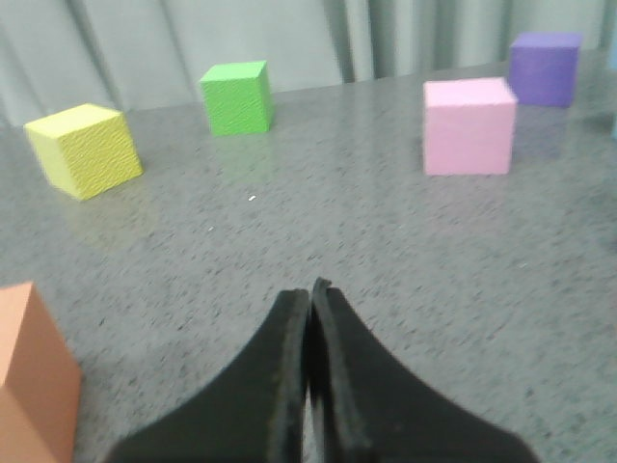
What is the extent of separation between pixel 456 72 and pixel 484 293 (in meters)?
0.43

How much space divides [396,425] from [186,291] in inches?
9.46

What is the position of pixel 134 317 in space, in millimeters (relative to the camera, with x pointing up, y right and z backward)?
(-62, -100, -271)

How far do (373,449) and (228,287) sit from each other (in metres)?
0.23

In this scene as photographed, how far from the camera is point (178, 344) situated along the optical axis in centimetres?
24.9

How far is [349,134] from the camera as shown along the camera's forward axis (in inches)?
18.60

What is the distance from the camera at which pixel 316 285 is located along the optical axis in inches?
4.73

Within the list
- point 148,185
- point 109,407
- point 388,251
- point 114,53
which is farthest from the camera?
point 114,53

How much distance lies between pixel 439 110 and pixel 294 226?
138mm

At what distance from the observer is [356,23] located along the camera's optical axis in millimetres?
593

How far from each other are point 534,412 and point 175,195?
30.2cm

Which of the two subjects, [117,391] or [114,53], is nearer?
[117,391]

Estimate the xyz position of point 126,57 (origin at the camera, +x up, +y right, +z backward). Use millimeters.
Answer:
(184, -220, -574)

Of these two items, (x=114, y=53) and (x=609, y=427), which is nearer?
(x=609, y=427)

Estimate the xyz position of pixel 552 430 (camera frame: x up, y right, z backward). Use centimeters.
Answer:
(-8.7, 9.6, -18.8)

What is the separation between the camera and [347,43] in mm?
614

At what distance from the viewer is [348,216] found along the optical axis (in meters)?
0.34

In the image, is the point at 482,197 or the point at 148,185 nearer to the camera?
the point at 482,197

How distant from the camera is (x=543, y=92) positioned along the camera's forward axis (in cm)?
47.5

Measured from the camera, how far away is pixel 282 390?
2.84 inches

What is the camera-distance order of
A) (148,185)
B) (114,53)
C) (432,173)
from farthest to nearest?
(114,53)
(148,185)
(432,173)

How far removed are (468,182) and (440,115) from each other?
56 millimetres

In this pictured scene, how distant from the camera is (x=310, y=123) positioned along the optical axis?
50.7 cm
